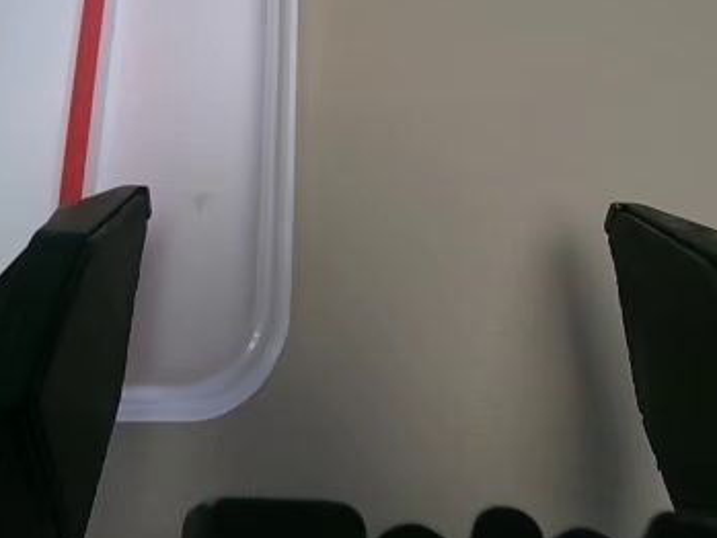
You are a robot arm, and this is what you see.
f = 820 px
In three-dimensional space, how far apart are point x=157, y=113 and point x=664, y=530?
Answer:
0.114m
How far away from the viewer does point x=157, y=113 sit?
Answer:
0.149m
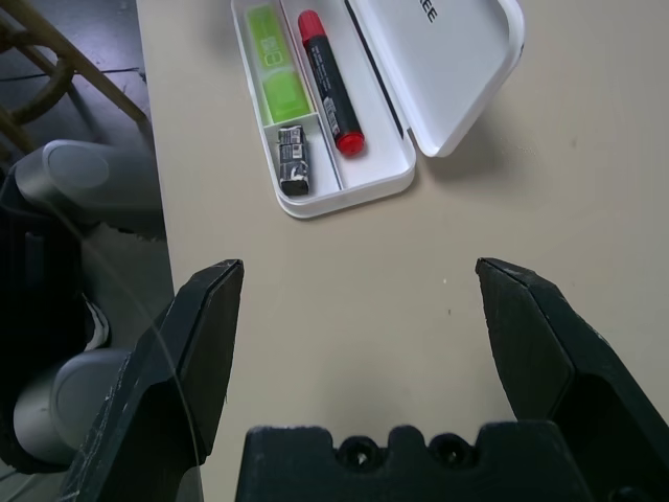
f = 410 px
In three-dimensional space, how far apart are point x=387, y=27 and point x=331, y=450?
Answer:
0.278m
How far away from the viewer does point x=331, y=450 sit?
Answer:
0.061m
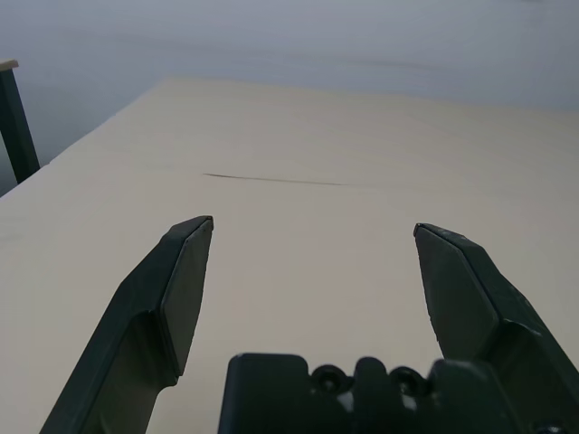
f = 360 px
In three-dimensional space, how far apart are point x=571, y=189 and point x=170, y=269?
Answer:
0.532m
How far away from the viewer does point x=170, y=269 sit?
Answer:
0.089m
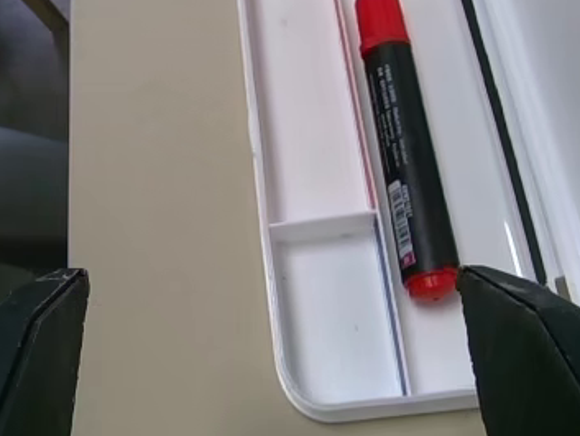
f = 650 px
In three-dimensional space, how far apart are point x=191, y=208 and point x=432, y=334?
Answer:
0.095m
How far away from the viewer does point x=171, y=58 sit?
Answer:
0.265m
